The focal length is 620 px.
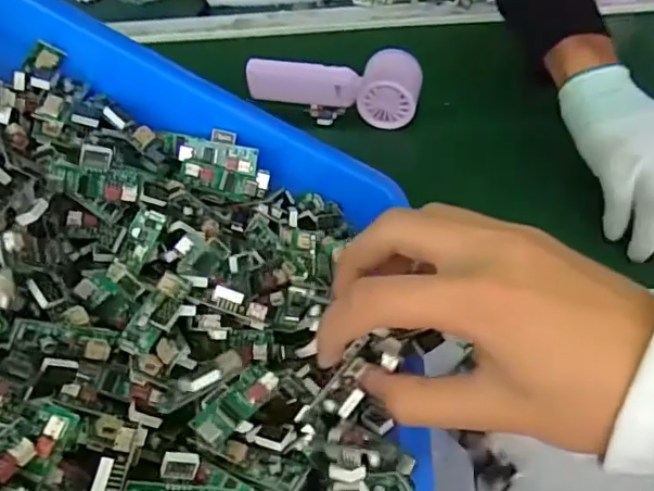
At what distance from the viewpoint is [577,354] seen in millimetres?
205

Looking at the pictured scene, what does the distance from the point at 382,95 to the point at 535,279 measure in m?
0.386

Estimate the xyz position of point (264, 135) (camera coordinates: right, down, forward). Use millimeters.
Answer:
(-35, -61, 348)

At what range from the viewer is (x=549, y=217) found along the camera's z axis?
572 mm

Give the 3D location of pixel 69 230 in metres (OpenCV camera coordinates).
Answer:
(-0.118, -0.007, 0.292)

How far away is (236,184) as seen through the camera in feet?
1.087

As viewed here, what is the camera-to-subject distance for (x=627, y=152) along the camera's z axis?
17.22 inches

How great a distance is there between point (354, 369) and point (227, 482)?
0.216ft

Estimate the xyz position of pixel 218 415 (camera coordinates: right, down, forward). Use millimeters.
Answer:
(-41, 65, 242)

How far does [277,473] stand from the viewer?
0.247 metres

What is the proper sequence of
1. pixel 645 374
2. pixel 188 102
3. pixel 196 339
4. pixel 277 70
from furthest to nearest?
1. pixel 277 70
2. pixel 188 102
3. pixel 196 339
4. pixel 645 374

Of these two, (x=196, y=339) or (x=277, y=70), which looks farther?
(x=277, y=70)

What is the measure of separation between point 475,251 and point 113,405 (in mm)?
157

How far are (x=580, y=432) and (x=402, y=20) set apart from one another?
0.573 metres

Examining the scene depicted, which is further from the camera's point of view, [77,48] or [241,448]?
[77,48]

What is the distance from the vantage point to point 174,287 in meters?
0.275

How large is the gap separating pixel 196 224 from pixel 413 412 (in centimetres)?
14.9

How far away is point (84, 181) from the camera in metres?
0.283

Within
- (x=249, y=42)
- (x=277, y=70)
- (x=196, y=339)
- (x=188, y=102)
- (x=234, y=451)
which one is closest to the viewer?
(x=234, y=451)

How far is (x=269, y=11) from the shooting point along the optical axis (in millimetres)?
763

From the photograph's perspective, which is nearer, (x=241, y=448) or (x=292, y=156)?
(x=241, y=448)

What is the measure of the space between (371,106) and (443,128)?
80mm

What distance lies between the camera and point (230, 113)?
341mm
